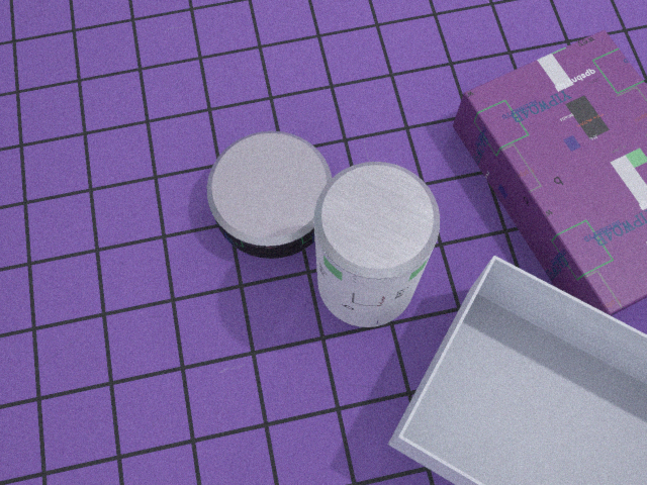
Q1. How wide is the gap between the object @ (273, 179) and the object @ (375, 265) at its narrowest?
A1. 0.012 m

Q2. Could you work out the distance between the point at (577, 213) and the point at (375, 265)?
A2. 0.164 m

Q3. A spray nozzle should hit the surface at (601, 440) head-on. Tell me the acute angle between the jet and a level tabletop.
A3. 90 deg

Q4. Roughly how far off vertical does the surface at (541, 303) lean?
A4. 0 deg

